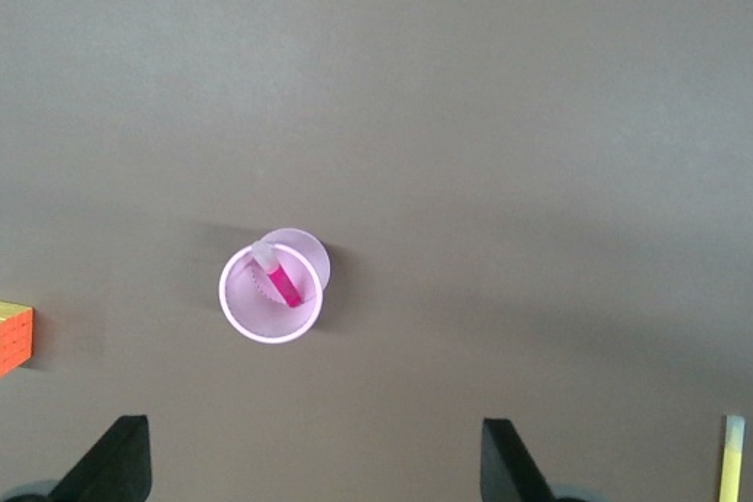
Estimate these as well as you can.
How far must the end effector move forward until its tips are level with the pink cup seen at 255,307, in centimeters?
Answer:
37.6cm.
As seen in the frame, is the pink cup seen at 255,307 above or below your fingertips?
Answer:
The pink cup seen at 255,307 appears above the fingertips in the frame.
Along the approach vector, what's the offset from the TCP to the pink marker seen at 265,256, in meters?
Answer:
0.306m.
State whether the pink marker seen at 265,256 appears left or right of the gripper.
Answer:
I'd say left.
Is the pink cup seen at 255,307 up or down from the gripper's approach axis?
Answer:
The gripper should go down.
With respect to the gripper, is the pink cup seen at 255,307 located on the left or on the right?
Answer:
I'm going with left.
